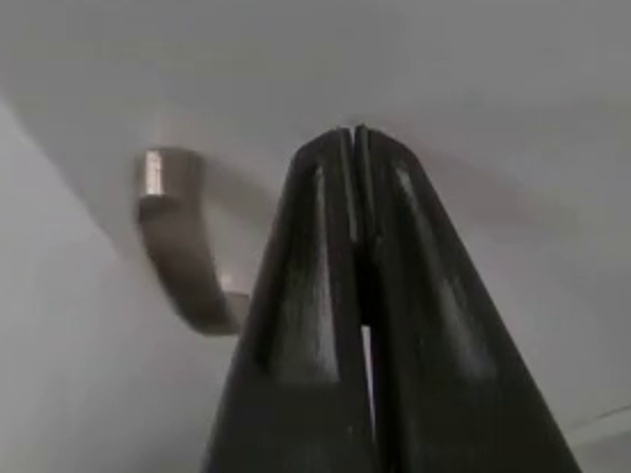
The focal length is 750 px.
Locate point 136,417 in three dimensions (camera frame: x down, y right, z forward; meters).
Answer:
(0.210, -0.212, 0.884)

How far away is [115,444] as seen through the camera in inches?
34.51

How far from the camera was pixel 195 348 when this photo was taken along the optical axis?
90.5 centimetres

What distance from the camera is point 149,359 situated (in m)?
0.904

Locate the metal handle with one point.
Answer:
[172, 231]

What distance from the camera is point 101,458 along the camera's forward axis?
87.4 centimetres

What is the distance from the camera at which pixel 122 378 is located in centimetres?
90.0

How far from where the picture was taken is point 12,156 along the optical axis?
101.0 cm

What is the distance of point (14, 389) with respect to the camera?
90.4cm

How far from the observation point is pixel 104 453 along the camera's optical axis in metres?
0.875
